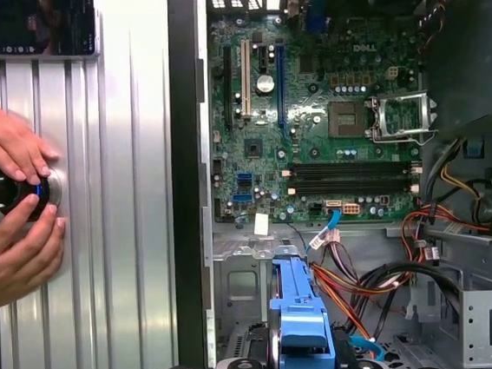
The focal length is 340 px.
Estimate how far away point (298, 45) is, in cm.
39.6
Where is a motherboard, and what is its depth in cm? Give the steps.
Pixel: (296, 158)
Edge pixels: (314, 33), (314, 220)
Apparent size = 220 − 33 = 187 px
Actual size ≈ 21.6 cm
Distance = focal length × actual size ÷ apparent size = 340 × 21.6 ÷ 187 = 39.3 cm
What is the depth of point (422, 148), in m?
0.410
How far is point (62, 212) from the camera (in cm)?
41.6
